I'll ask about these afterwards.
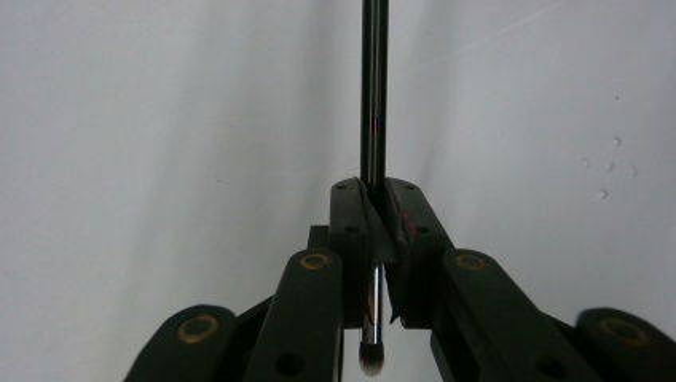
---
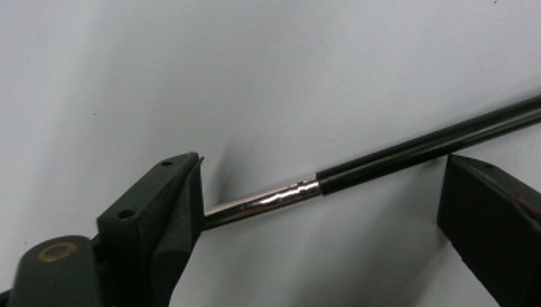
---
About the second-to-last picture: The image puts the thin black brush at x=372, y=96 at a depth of 9.3 cm.
